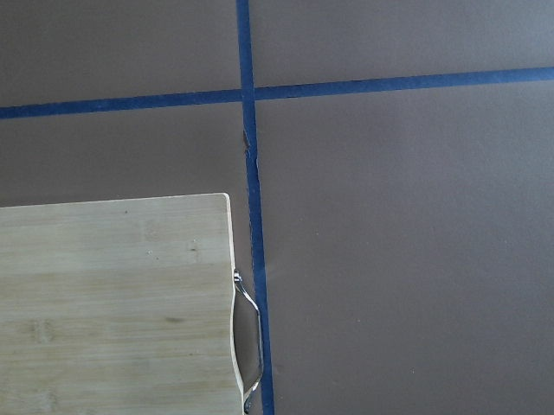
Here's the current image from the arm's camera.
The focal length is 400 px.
> Where in the image do you see a metal handle, and how far from the camera (in meters)? If something is missing from the image, reply none.
(260,344), 0.335 meters
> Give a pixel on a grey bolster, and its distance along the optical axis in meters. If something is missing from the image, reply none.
none
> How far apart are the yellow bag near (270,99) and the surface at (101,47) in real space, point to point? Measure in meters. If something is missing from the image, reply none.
none
> Find the real distance, not the image one, between the surface at (420,352) and the surface at (186,137). Measure in meters.
0.264 meters
> the depth at the surface at (211,258)? Measure in meters.
0.320 meters
